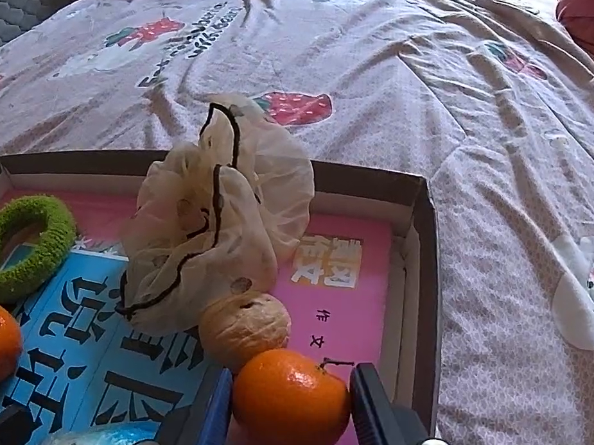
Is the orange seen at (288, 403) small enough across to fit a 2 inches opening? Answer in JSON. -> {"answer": true}
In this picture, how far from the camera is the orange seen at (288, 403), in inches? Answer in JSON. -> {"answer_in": 4.0}
